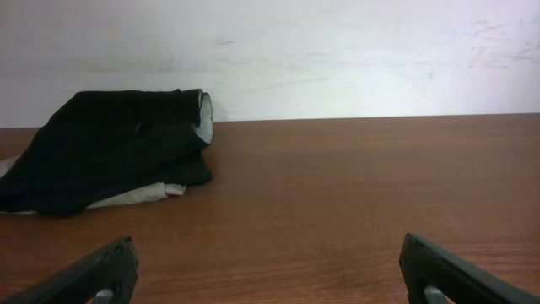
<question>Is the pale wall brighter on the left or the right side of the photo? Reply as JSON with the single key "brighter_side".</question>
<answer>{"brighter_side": "right"}</answer>
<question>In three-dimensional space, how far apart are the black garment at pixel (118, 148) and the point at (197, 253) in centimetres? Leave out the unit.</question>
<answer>18.5</answer>
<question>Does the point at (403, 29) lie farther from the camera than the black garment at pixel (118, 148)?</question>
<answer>yes</answer>
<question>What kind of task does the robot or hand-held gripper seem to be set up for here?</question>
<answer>Handling or folding cloth</answer>
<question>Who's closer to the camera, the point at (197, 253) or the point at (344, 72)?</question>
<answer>point at (197, 253)</answer>
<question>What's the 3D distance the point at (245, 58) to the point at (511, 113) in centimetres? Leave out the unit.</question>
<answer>66.7</answer>
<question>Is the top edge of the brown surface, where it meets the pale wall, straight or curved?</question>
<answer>The edge is straight.</answer>
